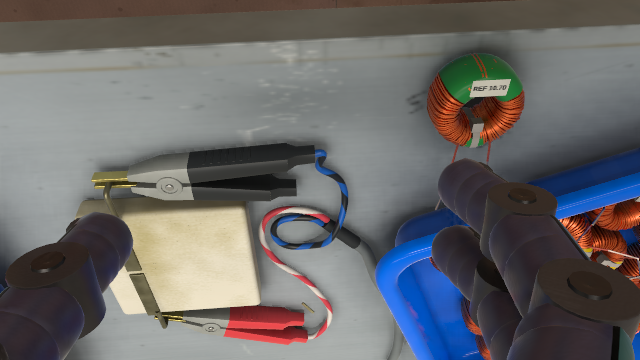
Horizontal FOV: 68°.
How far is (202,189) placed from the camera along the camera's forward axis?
21.0cm

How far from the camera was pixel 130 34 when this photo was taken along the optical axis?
18.3 centimetres

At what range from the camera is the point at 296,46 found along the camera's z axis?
180 millimetres

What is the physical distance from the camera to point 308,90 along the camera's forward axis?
19.4cm

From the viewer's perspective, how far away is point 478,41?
0.185 meters

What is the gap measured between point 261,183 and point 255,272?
6.1cm

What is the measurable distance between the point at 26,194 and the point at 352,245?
15.9cm

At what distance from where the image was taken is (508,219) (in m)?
0.073

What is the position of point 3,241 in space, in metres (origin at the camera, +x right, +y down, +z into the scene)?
(-0.159, 0.031, 0.240)

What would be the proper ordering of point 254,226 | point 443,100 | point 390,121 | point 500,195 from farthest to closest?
point 254,226 > point 390,121 > point 443,100 > point 500,195

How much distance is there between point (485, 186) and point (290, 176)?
0.149 metres

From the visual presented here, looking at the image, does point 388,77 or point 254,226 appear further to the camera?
point 254,226

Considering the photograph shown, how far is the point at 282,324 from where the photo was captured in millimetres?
291

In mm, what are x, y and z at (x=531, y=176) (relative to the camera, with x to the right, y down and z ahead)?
(105, -2, 237)

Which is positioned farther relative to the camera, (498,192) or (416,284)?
(416,284)

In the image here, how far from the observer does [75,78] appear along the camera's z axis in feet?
0.597

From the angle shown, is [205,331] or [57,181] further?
[205,331]

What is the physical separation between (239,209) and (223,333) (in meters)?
0.112

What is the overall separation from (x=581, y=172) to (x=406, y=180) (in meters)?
0.082

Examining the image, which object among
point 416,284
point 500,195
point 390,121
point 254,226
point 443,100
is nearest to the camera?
point 500,195

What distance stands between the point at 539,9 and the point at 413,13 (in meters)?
0.052

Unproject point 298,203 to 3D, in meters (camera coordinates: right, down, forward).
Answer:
(-0.011, 0.012, 0.238)

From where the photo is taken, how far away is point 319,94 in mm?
195
